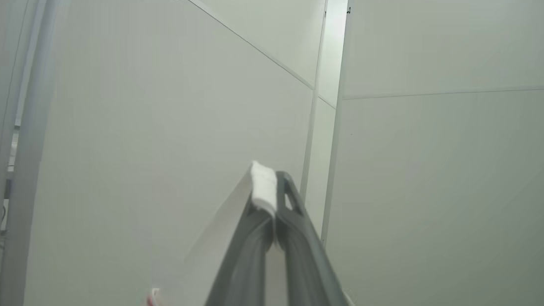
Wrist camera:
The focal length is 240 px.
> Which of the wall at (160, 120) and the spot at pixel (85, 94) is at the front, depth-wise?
The spot at pixel (85, 94).
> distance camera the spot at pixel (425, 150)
91.3 cm.
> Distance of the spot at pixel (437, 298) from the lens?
81.6 cm.
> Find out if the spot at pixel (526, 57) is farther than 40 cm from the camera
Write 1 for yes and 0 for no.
1
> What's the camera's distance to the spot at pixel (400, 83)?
97.4 cm.
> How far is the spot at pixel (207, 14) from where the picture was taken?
70.7 cm.
